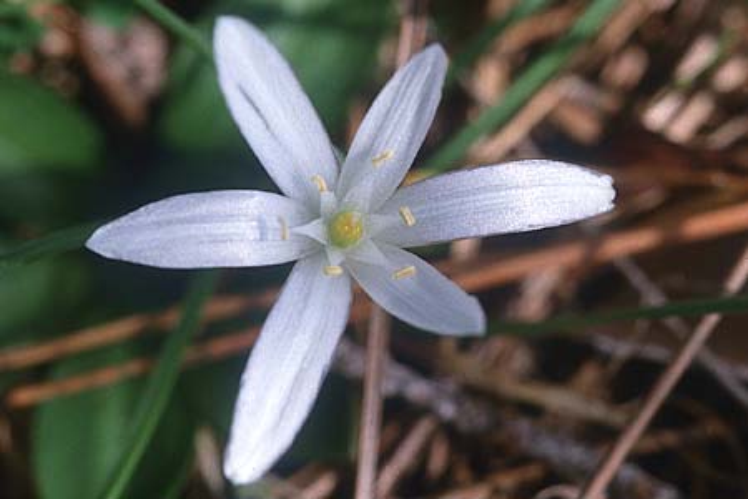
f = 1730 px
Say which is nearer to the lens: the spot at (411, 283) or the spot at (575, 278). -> spot at (411, 283)
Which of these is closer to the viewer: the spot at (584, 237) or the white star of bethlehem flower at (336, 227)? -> white star of bethlehem flower at (336, 227)
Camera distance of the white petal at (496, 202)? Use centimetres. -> 11.4
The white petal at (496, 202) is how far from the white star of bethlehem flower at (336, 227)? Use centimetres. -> 1.1
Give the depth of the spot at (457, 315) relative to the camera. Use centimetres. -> 11.0
